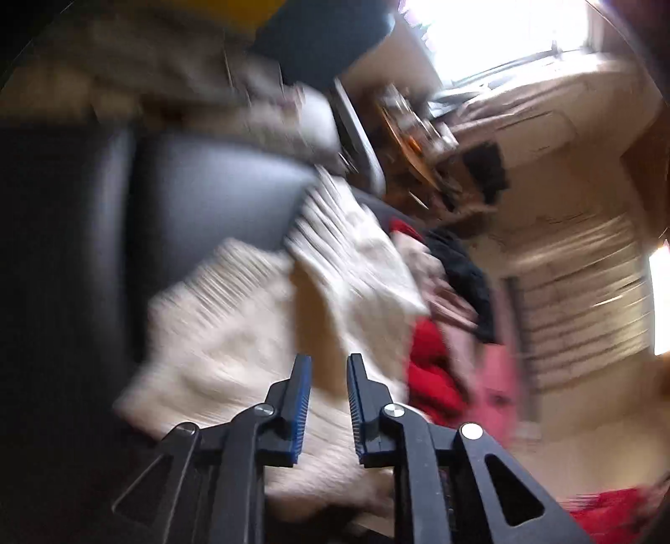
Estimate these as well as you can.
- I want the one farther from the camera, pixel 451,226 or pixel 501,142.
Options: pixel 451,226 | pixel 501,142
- pixel 451,226
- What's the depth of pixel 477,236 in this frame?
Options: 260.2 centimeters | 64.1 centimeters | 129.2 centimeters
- 260.2 centimeters
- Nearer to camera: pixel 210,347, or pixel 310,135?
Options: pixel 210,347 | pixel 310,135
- pixel 210,347
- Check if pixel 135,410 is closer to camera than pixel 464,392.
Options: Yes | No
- Yes
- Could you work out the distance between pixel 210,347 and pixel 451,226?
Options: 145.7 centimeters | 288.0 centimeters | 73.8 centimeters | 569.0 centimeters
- 288.0 centimeters
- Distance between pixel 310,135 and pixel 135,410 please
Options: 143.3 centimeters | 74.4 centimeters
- 74.4 centimeters
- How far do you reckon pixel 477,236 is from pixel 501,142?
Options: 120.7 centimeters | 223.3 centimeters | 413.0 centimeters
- 120.7 centimeters
